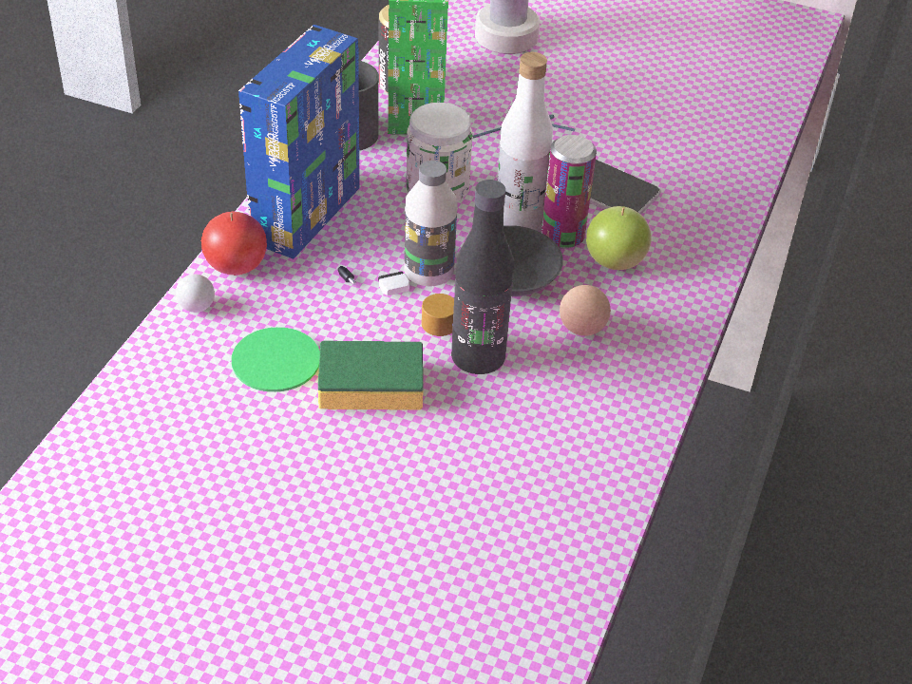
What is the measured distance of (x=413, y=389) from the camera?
1445 mm

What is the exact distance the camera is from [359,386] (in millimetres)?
1443

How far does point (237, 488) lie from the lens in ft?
4.535

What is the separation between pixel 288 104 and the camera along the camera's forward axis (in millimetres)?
1487

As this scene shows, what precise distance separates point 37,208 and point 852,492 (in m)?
1.757

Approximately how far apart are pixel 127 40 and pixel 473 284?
193.4 cm

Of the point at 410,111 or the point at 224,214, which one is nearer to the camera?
the point at 224,214

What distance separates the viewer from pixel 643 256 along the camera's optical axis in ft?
5.310

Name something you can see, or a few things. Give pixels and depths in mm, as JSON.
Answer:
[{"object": "coaster", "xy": [275, 359], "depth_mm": 1508}, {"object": "can", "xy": [568, 190], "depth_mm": 1602}]

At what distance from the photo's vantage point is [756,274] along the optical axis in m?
2.462

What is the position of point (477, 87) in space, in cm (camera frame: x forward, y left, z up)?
(190.6, -2.9, 34.9)

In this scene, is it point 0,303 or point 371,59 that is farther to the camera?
point 0,303

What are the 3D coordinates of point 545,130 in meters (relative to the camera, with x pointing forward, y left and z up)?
(1.587, -0.103, 0.242)

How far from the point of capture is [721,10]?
6.820 ft

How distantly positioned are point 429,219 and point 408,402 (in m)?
0.217

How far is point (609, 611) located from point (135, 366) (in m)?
0.575

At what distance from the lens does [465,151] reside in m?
1.672

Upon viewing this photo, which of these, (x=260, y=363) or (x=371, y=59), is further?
(x=371, y=59)
